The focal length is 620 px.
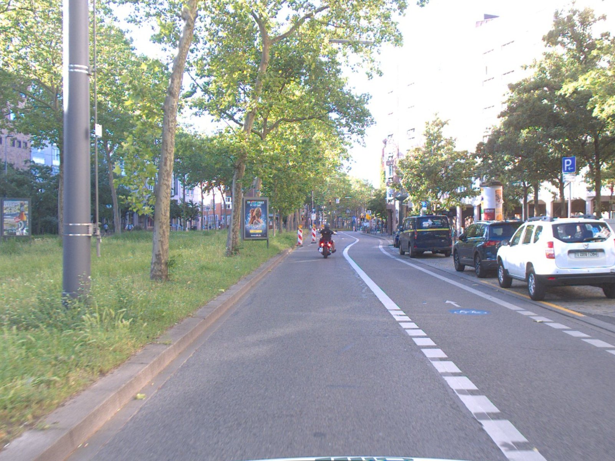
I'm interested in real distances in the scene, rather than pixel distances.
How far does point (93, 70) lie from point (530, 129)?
1840 cm

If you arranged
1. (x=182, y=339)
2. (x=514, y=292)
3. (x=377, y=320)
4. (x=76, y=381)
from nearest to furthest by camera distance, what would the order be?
1. (x=76, y=381)
2. (x=182, y=339)
3. (x=377, y=320)
4. (x=514, y=292)

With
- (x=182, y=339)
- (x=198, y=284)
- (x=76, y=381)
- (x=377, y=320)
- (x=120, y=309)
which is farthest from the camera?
(x=198, y=284)

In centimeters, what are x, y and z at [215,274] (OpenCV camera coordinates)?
(-213, 98, 1453)

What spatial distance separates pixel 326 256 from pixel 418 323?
60.5 feet

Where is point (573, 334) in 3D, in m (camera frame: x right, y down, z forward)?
(3.73, 1.39, 8.57)

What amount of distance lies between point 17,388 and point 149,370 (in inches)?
54.5

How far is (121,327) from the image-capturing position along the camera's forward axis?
6.94m

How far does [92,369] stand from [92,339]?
3.55 ft

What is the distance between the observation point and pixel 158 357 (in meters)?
6.56

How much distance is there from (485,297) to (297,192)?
3434 centimetres

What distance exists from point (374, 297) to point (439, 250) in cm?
1789

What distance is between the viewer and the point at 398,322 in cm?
957

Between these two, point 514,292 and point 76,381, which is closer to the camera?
point 76,381

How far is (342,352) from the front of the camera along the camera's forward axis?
736 cm

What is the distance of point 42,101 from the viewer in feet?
122

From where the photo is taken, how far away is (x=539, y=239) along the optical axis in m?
12.7

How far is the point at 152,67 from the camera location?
12.9 m

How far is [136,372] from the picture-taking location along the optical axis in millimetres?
5821

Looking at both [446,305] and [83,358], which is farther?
[446,305]

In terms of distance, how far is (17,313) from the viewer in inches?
333

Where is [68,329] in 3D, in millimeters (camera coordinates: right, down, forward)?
(-2819, 1118, 7451)

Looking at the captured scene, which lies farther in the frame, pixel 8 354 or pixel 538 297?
pixel 538 297
